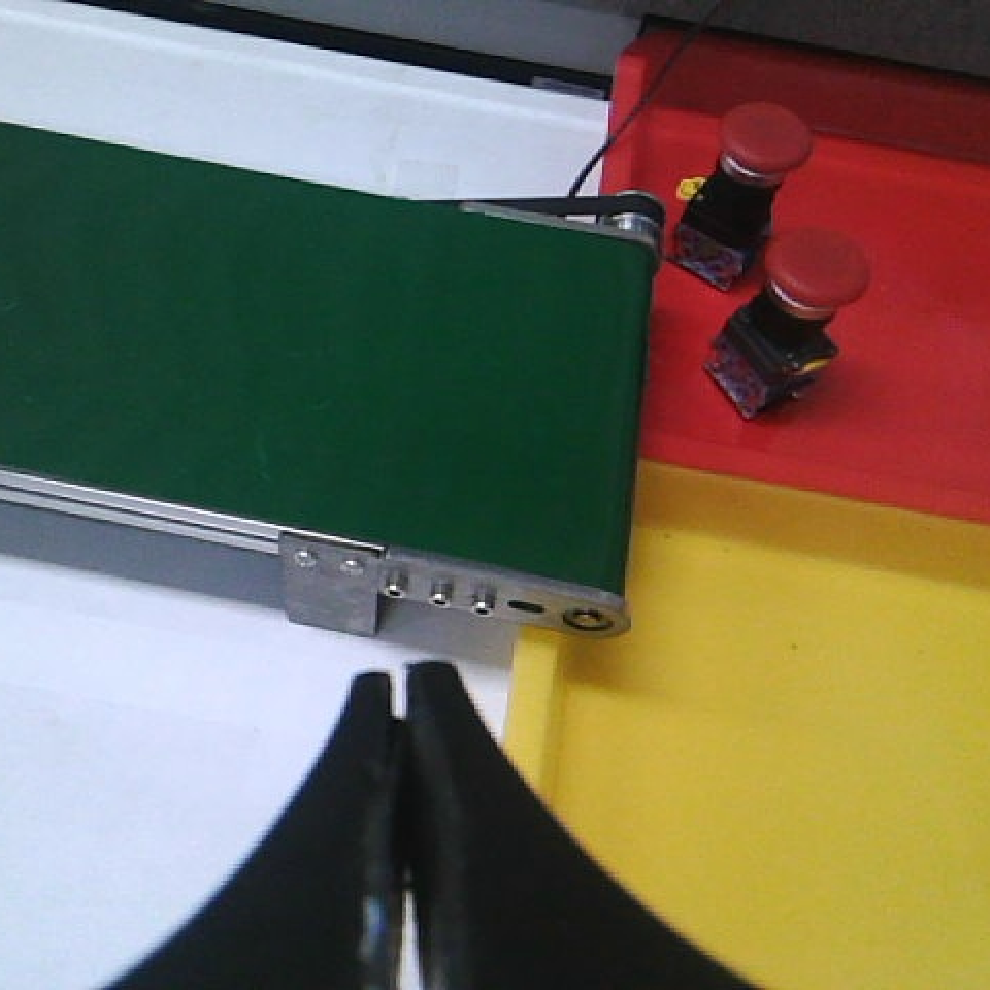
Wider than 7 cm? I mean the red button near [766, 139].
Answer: No.
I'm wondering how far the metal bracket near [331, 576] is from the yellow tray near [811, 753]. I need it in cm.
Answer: About 18.2 cm.
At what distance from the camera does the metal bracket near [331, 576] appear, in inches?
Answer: About 13.2 in.
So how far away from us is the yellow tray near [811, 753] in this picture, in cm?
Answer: About 36.2 cm.
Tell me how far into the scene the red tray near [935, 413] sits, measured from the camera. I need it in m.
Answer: About 0.442 m.
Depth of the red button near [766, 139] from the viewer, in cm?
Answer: About 41.3 cm.
